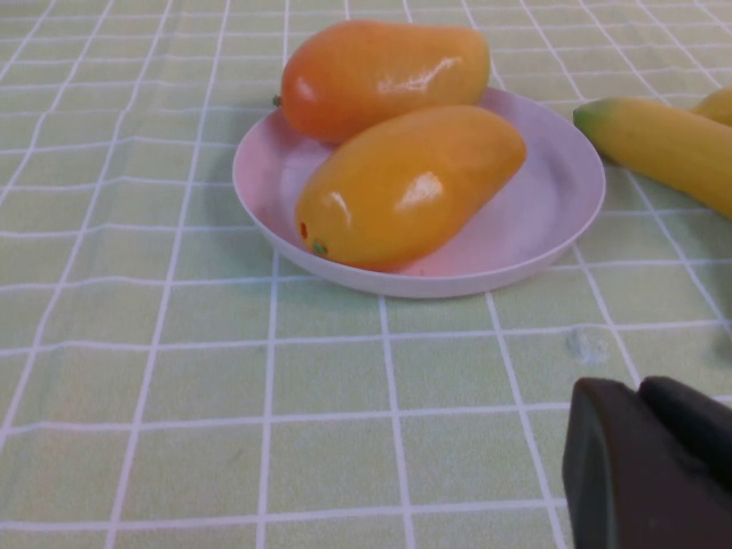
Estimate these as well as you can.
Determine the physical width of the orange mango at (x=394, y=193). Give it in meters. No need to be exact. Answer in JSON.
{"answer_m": 0.06}
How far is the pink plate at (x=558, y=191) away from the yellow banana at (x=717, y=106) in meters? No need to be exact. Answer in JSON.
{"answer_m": 0.11}
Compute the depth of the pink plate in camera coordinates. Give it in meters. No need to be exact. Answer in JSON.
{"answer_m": 0.37}
